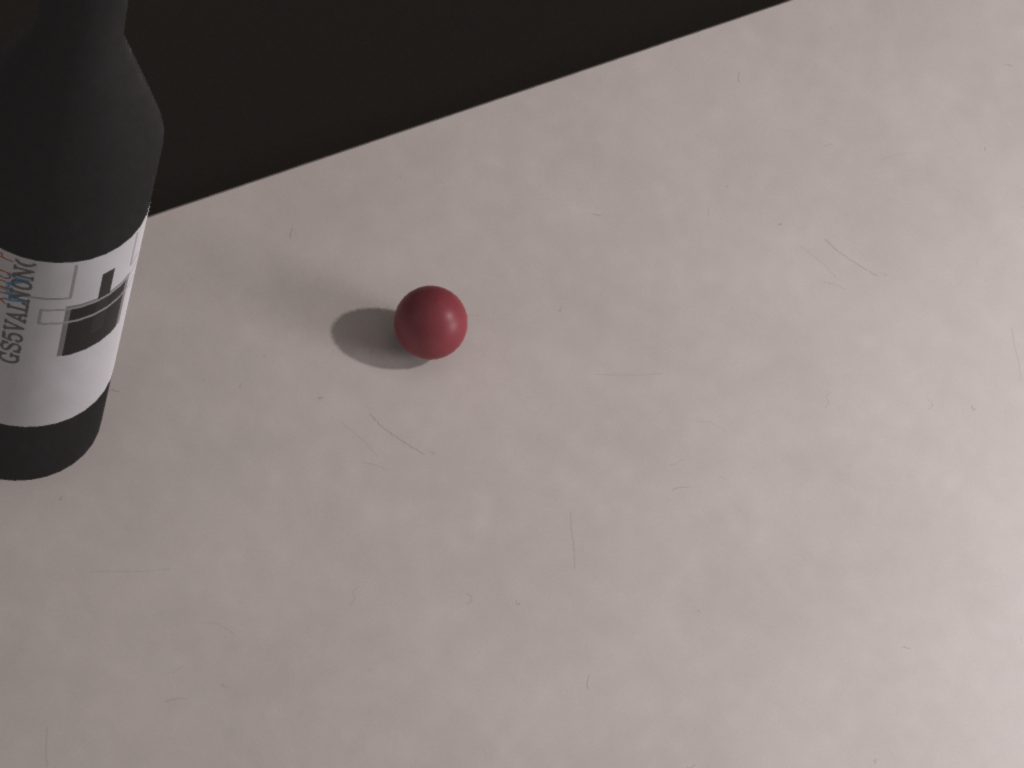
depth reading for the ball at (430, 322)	138 centimeters.
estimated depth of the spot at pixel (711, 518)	139 centimeters.
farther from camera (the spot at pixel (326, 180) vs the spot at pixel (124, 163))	The spot at pixel (326, 180).
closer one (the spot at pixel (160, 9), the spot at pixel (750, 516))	The spot at pixel (750, 516).
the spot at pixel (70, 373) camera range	126 centimeters.
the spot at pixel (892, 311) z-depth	148 centimeters.
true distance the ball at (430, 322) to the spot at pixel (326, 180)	11 centimeters.
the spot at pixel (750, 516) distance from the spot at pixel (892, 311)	14 centimeters.
